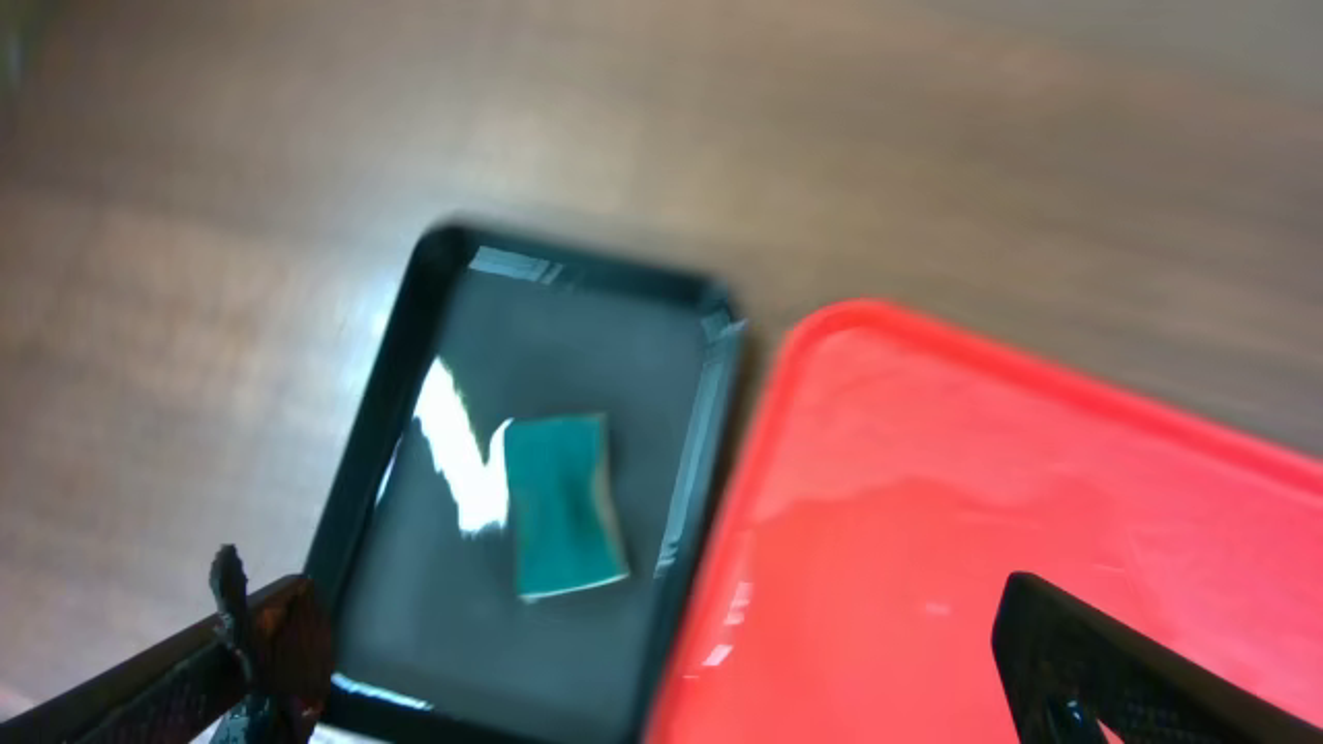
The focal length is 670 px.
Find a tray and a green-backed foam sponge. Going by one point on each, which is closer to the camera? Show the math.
Tray: at (567, 331), depth ~ 40.3 cm
Green-backed foam sponge: at (567, 528), depth ~ 34.8 cm
Comparison: 34.8 < 40.3
Closer: green-backed foam sponge
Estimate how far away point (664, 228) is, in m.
0.419
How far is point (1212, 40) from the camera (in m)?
0.444
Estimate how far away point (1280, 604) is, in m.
0.363
